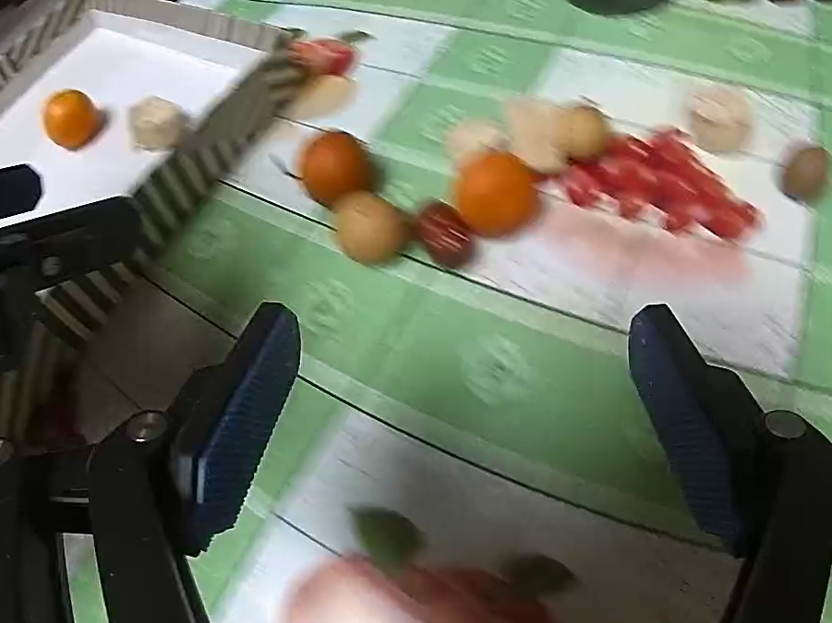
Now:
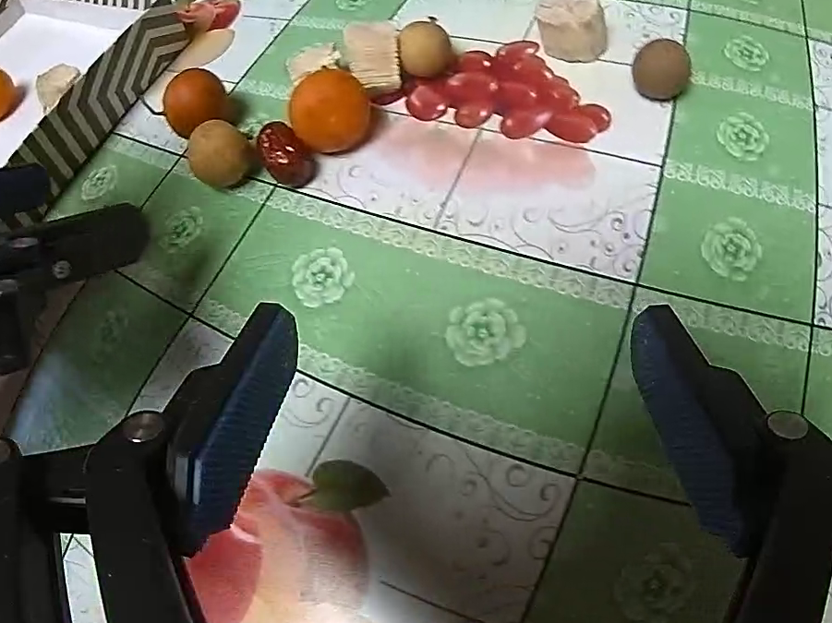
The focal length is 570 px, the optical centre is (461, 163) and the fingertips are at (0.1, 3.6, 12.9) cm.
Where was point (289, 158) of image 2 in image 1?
[460, 245]
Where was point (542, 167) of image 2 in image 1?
[701, 264]
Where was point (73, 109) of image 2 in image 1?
[184, 155]
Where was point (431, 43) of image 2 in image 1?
[594, 129]
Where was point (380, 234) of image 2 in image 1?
[551, 327]
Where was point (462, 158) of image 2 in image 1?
[624, 250]
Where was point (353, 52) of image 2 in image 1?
[512, 130]
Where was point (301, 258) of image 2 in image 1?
[471, 350]
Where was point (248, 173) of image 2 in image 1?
[400, 249]
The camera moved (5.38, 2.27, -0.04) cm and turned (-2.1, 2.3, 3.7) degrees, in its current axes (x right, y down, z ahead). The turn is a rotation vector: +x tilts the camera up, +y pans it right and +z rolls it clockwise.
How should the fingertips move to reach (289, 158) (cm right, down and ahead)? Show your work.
In image 1: (460, 245)
Lens distortion: small
Corrected for the turn = (460, 245) rotated by (2.1, -2.3, -3.7) degrees = (442, 224)
Shift in x = 442 − 289 = 153 px
Pixels from centre = 442 − 461 = -19 px
Depth = (focal length × move right − pixels from centre × move ahead) ÷ shift = (570 × 5.38 − (-19) × (-0.04)) ÷ 153 = (3066.6 − 0.76) ÷ 153 = 3065.84 ÷ 153 = 20.0 cm
Right of the camera ≈ -6.3 cm
Down from the camera ≈ -0.2 cm
Offset = (right, down, depth) − fingertips = (-6.3, -0.2, 20.0) − (0.1, 3.6, 12.9) = (-6.4, -3.8, 7.1) cm
If I closed now, would that point be between the fingertips? no
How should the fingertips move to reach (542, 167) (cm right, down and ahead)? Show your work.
In image 1: (701, 264)
Lens distortion: too large to triangulate
Depth ≈ 19.7 cm
Right of the camera = (x − centre x) × depth ÷ focal length = (542 − 461) × 19.7 ÷ 570 = 2.8 cm
Down from the camera = (y − centre y) × depth ÷ focal length = (167 − 163) × 19.7 ÷ 570 = 0.1 cm
Offset = (right, down, depth) − fingertips = (2.8, 0.1, 19.7) − (0.1, 3.6, 12.9) = (2.7, -3.5, 6.8) cm
If I closed now, would that point be between the fingertips? no
